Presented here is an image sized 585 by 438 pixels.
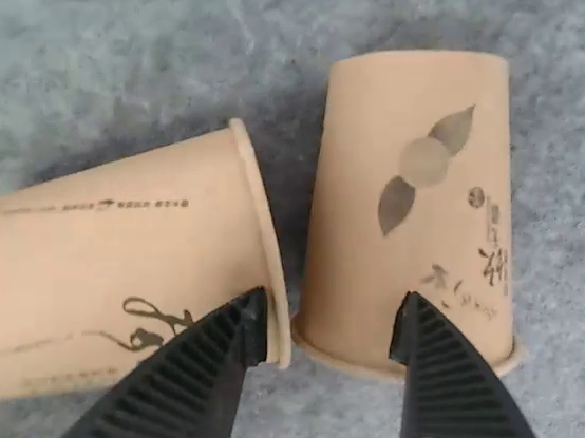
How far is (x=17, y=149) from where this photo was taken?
15.9cm

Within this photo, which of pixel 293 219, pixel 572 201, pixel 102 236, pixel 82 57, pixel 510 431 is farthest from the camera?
pixel 572 201

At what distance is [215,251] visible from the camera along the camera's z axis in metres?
0.139

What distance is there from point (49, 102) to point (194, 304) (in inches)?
3.25

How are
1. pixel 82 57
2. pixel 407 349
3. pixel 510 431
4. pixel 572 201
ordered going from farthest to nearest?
pixel 572 201 > pixel 82 57 > pixel 407 349 > pixel 510 431

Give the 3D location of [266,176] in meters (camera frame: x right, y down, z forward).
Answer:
(-0.010, -0.016, 0.176)

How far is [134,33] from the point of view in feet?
0.510

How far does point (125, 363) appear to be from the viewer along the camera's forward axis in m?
0.143

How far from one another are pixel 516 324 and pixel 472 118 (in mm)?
124

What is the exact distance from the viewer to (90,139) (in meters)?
0.162

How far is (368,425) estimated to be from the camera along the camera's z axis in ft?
0.695

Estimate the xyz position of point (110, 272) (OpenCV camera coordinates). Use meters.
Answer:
(-0.052, 0.015, 0.135)

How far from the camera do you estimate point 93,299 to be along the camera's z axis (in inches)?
5.34

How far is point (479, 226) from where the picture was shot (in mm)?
144

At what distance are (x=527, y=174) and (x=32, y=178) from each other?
0.188m

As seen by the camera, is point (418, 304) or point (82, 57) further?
point (82, 57)

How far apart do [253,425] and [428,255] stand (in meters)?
0.112

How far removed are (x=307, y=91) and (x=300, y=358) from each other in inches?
4.15

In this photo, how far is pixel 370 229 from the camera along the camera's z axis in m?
0.144

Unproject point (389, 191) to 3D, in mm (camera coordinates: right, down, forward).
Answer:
(28, -8, 142)

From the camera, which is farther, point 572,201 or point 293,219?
point 572,201

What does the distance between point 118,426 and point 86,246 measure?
6.5 cm
